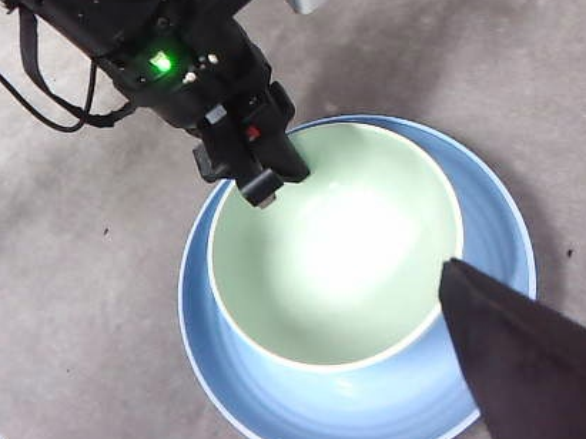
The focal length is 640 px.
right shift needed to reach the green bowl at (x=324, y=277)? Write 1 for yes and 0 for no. 1
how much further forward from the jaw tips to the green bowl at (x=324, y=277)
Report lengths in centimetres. 21.7
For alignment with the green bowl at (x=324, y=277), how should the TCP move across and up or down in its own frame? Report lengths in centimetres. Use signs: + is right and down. [7.1, 14.8]
